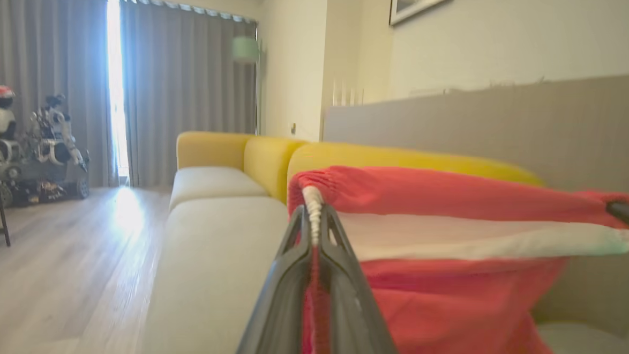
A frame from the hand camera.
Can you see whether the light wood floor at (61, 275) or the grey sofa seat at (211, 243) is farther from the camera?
The light wood floor is the farther one.
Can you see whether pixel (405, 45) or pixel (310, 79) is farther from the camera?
Pixel (310, 79) is the farther one.
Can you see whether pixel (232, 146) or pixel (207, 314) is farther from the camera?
Pixel (232, 146) is the farther one.
